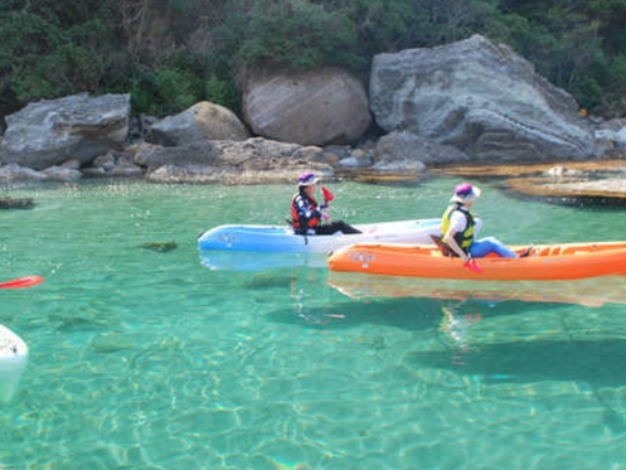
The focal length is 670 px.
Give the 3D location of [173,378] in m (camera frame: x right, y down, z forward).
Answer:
(-1.01, 1.04, 4.78)

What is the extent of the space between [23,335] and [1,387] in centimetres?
110

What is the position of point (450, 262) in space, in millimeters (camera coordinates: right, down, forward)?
(1444, 293, 7163)

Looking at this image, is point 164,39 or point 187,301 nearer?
point 187,301

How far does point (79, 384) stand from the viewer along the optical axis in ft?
15.2

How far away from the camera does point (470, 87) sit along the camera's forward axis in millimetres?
20678

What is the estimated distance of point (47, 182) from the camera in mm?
16620

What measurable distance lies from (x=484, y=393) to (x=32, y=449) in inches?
113

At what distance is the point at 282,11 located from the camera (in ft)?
69.8

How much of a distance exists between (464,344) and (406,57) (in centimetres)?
1774

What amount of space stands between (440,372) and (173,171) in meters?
13.5

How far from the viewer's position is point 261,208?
41.2 ft

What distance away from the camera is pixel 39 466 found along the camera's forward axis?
12.0ft

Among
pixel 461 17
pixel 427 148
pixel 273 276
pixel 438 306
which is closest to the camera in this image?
pixel 438 306

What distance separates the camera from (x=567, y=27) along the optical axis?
90.5 ft

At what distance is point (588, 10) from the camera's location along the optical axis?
28.1 metres

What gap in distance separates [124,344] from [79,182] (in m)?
12.1

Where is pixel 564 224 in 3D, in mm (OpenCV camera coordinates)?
(3826, -153, 10437)

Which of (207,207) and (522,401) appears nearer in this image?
(522,401)

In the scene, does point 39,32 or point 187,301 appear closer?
point 187,301

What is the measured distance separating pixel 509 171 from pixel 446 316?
474 inches

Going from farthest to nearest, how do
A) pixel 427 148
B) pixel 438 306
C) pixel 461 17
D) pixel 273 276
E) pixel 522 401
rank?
pixel 461 17 → pixel 427 148 → pixel 273 276 → pixel 438 306 → pixel 522 401

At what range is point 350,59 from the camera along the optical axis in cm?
2193
